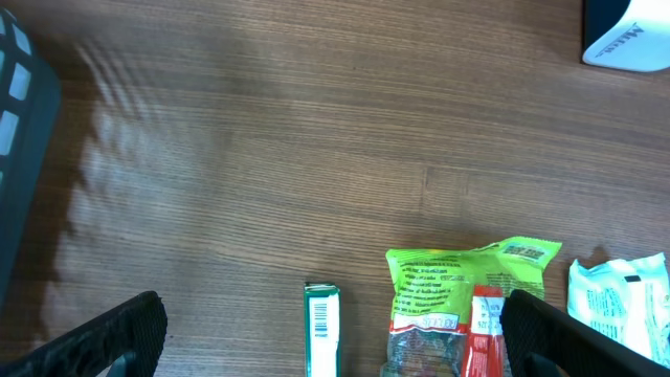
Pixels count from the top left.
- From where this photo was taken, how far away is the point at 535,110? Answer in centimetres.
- 30.5 cm
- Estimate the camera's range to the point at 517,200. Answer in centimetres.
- 29.3 cm
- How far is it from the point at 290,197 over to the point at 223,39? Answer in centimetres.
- 14.6 cm
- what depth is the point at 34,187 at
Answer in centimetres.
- 25.4 cm
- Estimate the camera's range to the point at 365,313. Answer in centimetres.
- 26.8 cm
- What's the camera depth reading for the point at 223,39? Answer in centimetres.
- 28.5 cm
